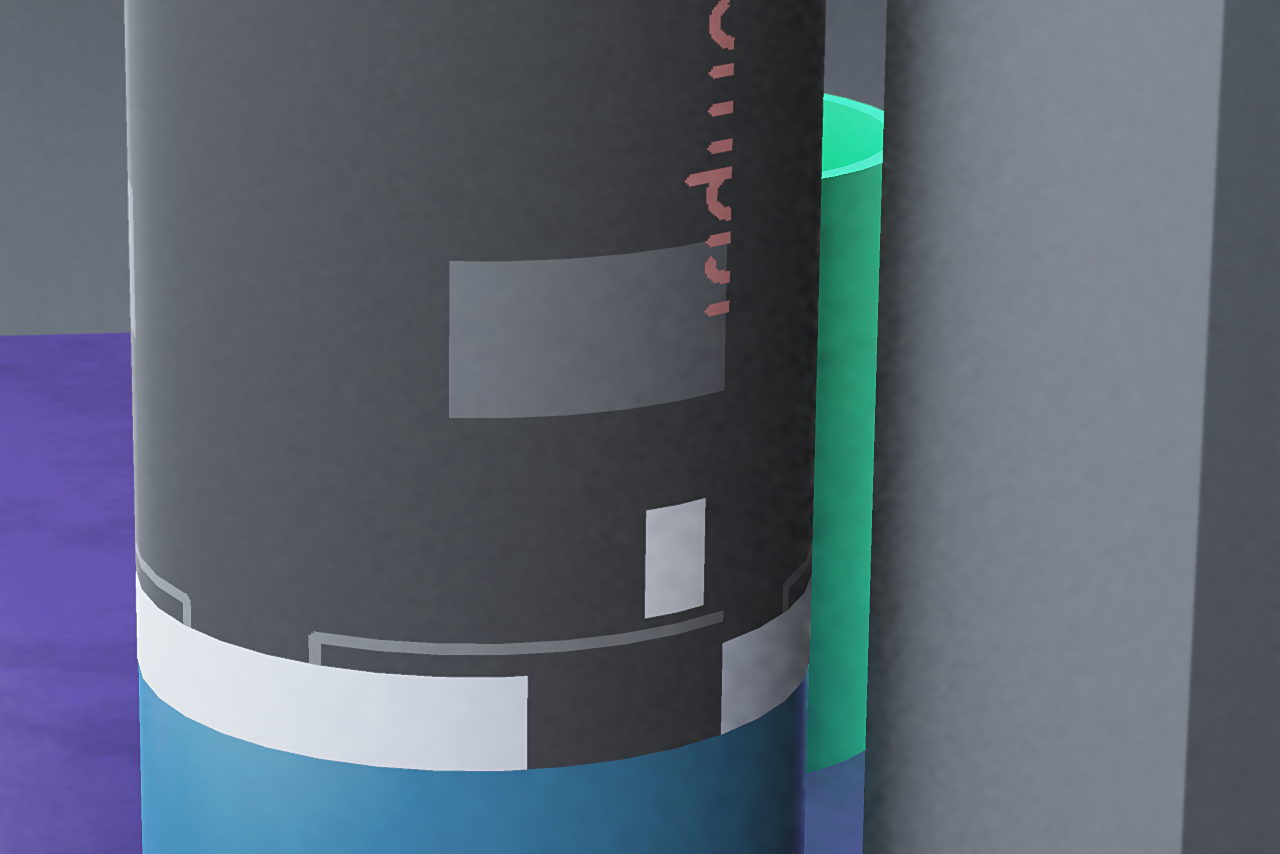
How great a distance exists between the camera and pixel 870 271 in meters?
0.655

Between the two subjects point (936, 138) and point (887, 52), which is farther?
point (887, 52)

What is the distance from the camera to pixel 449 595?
551 millimetres

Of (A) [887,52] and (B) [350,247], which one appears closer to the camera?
(B) [350,247]

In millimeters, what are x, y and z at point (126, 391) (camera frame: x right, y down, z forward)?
(-96, -7, 854)

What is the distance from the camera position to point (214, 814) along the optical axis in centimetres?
57.4

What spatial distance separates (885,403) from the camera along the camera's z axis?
1.927 ft

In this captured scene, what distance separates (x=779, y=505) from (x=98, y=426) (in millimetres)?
284

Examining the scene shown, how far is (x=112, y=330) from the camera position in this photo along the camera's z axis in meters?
1.008

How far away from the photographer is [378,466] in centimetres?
54.8

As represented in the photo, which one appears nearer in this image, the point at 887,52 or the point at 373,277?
the point at 373,277

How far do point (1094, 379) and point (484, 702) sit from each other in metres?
0.145

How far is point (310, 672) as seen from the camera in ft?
1.832

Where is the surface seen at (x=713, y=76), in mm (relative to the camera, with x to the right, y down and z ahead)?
(9, -42, 544)

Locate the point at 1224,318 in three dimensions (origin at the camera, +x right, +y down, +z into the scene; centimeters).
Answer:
(4.8, -0.9, 37.4)

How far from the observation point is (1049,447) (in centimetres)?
45.6

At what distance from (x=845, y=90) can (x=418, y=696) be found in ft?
1.568

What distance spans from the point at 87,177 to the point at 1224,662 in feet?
2.105

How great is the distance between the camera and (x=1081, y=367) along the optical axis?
1.432 feet

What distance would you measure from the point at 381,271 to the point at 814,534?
0.135 m

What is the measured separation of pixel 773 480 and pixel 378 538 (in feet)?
0.173
